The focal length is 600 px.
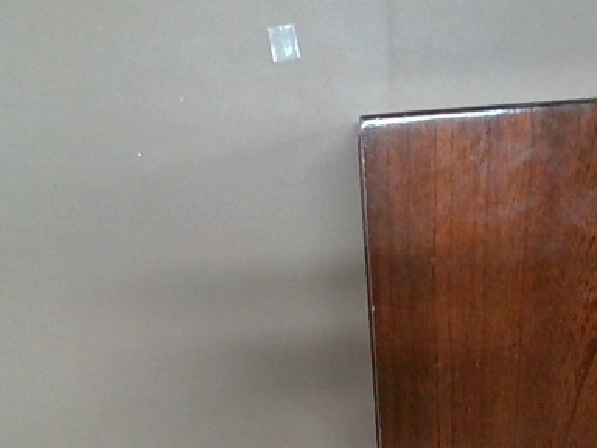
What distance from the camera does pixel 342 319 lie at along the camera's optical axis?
57.1cm

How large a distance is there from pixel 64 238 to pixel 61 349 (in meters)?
0.111

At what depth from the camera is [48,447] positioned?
60.9cm

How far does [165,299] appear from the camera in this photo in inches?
22.89

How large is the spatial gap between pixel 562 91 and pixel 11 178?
0.510 m

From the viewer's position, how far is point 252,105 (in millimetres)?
552

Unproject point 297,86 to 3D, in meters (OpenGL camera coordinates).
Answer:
(0.000, 0.123, -0.546)

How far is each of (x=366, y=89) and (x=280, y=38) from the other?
88 millimetres

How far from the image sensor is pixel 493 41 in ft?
1.733

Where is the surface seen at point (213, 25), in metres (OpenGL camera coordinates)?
(-0.074, 0.175, -0.544)

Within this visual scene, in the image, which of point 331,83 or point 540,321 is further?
point 331,83

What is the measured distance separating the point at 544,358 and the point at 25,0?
0.520 metres

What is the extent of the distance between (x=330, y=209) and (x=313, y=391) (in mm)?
179

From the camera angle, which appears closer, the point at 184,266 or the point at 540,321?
the point at 540,321

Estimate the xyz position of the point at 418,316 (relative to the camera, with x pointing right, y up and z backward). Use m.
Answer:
(0.072, -0.055, -0.354)

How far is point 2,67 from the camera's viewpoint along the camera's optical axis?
56.2cm

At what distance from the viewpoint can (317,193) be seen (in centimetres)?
55.8

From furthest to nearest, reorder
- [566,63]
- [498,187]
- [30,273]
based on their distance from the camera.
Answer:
[30,273] → [566,63] → [498,187]

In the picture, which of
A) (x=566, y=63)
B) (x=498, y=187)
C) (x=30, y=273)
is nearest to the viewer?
(x=498, y=187)

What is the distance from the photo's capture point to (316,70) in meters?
0.543

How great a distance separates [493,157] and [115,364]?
42.4cm

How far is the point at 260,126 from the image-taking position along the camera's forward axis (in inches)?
21.80

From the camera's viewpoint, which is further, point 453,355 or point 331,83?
point 331,83
